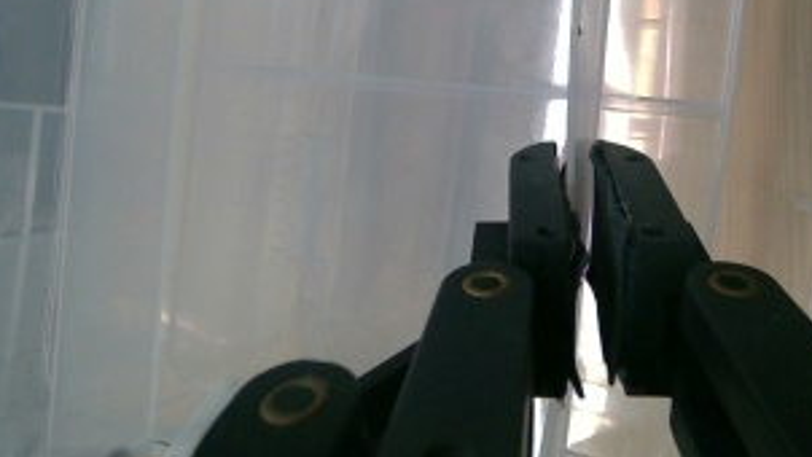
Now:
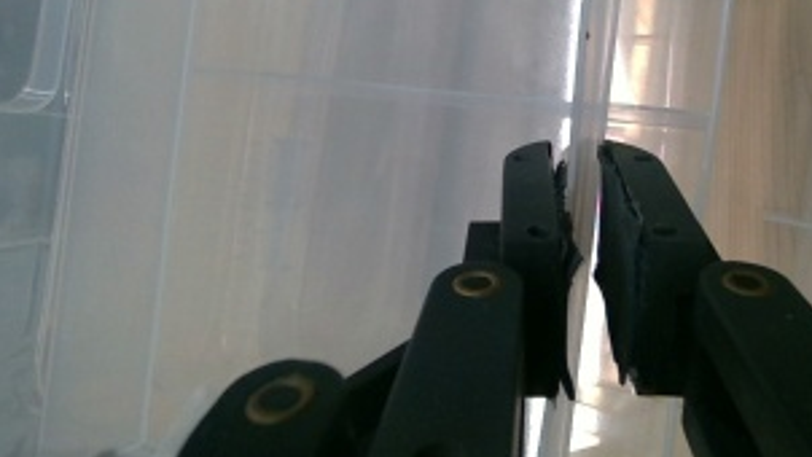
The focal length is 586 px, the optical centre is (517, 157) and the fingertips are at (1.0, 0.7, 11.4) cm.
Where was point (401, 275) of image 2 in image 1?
[424, 266]
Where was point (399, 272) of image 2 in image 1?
[421, 264]
